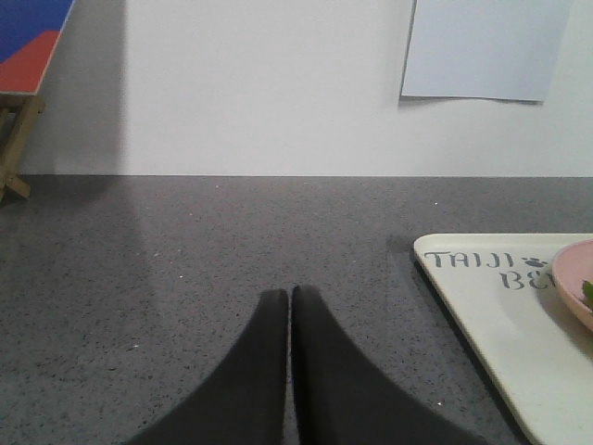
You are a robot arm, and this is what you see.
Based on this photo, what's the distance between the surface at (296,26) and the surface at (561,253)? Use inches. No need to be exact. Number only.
16
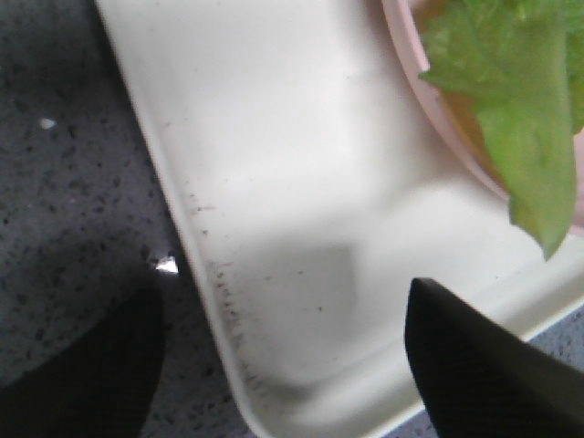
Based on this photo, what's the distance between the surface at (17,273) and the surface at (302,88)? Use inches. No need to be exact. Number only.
4
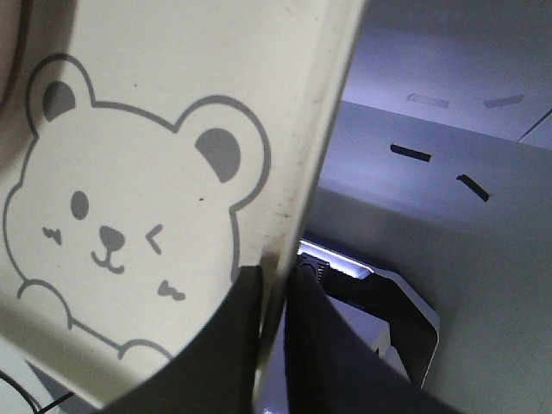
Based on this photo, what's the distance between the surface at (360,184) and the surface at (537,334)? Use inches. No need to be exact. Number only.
20
